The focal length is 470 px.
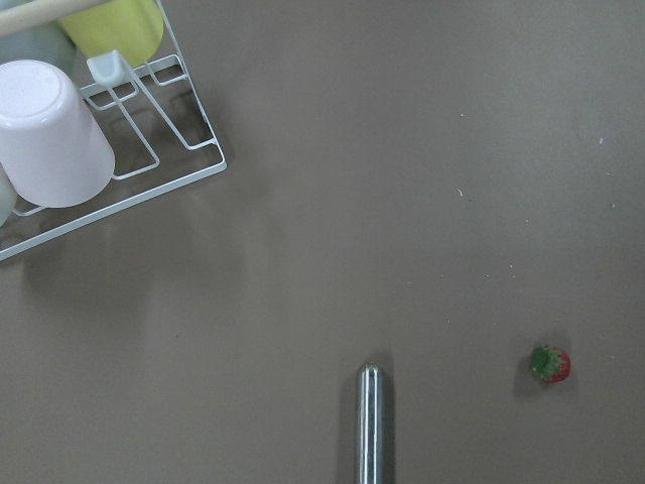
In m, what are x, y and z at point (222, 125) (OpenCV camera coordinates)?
(-0.101, -0.120, 0.471)

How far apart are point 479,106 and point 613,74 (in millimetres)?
162

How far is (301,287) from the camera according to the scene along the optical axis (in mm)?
429

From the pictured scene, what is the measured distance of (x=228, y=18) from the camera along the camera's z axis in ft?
1.660

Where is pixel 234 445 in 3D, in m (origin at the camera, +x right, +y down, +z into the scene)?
(-0.074, 0.167, 0.390)

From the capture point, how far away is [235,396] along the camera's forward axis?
1.314 feet

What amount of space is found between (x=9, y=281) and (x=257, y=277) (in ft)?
0.723

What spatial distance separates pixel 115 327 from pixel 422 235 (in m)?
0.292

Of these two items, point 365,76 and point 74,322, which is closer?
point 74,322

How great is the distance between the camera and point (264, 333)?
416 millimetres

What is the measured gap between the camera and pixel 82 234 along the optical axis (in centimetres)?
43.2

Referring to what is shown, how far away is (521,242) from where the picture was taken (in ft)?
1.484

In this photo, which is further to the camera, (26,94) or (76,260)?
(76,260)

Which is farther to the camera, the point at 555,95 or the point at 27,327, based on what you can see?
the point at 555,95

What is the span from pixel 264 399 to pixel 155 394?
0.092 metres

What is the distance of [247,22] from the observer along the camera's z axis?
506 mm

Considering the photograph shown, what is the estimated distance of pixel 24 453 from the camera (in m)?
0.380

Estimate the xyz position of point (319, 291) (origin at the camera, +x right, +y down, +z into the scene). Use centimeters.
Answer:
(-0.3, 4.3, 42.9)

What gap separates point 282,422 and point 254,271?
0.439 ft

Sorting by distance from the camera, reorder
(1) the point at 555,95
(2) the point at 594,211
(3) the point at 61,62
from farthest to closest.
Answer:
(1) the point at 555,95
(2) the point at 594,211
(3) the point at 61,62

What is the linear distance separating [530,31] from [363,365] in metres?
0.410

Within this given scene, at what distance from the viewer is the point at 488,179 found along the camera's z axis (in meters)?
0.469

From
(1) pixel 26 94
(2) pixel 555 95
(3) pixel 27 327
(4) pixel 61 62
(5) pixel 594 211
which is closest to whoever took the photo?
(1) pixel 26 94
